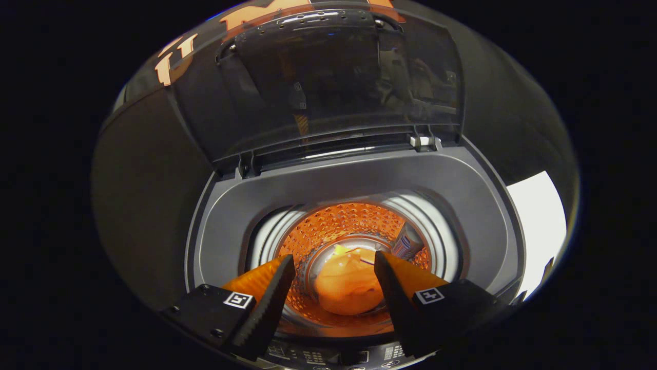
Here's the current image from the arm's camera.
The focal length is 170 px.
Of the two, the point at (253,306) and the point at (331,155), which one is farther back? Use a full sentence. Measured from the camera, the farther of the point at (253,306) and the point at (331,155) is the point at (331,155).
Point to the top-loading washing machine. (462,205)
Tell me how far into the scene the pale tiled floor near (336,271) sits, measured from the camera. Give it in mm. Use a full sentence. I don't see the pale tiled floor anywhere in the frame.
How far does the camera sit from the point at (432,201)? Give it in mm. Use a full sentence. Seen from the camera, the point at (432,201) lies at a depth of 206 millimetres.
